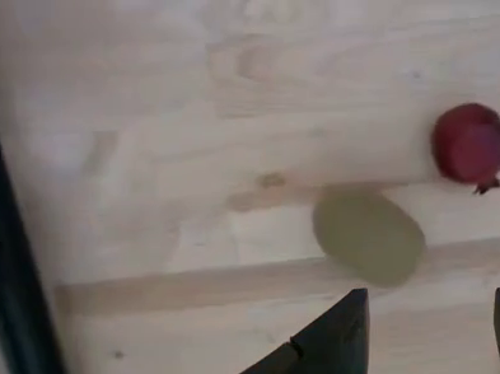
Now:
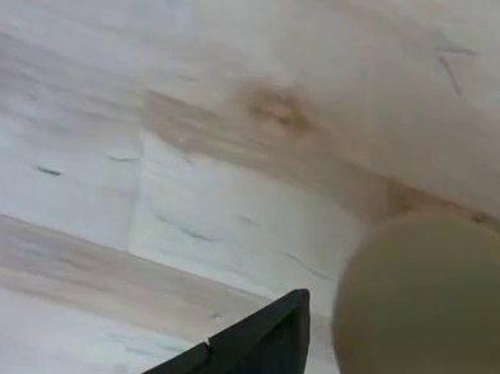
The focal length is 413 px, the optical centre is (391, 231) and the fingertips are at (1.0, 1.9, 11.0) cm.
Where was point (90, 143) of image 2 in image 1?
[212, 225]
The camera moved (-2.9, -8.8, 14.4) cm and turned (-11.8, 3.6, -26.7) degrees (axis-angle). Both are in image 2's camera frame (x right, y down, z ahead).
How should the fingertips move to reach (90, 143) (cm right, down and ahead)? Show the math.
Match in image 1: (212, 225)
Lens distortion: small
Without the rotation = (212, 225) rotated by (11.8, -3.6, 26.7) degrees = (216, 47)
Parallax in x = 216 - 90 = 126 px
Pixels from centre = 216 - 391 = -175 px
Depth = (focal length × move right - pixels from centre × move ahead) / parallax = (413 × (-2.9) - (-175) × 14.4) / 126 = (-1197.7 - (-2520)) / 126 = 1322.3 / 126 = 10.5 cm
Right of the camera = (x - centre x) × depth / focal length = (90 - 391) × 10.5 / 413 = -7.7 cm
Down from the camera = (y - centre y) × depth / focal length = (143 - 231) × 10.5 / 413 = -2.2 cm
Offset = (right, down, depth) - fingertips = (-7.7, -2.2, 10.5) - (1.0, 1.9, 11.0) = (-8.7, -4.1, -0.5) cm
Between the fingers? no
